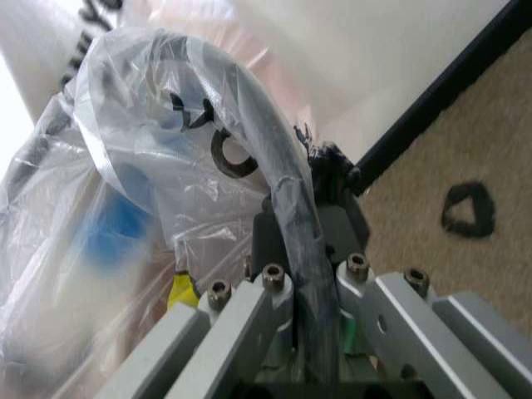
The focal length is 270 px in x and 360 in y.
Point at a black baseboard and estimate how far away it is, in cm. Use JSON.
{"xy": [512, 21], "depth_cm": 37.1}
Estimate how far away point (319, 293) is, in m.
0.091
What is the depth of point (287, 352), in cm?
9.1
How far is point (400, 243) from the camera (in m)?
0.429
